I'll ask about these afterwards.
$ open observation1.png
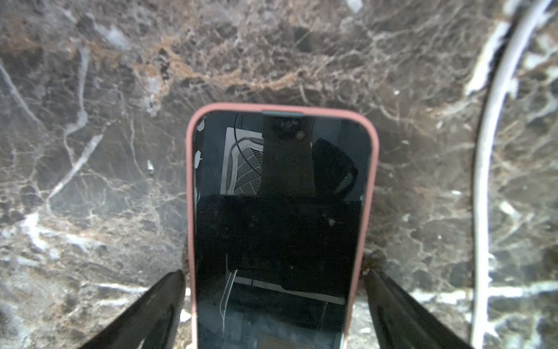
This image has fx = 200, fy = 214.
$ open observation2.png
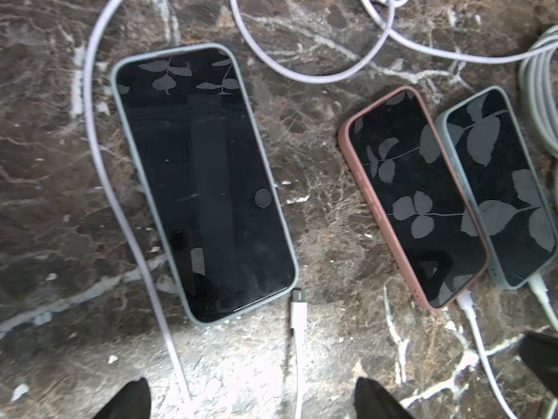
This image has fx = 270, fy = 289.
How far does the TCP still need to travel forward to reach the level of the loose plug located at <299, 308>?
7.8 cm
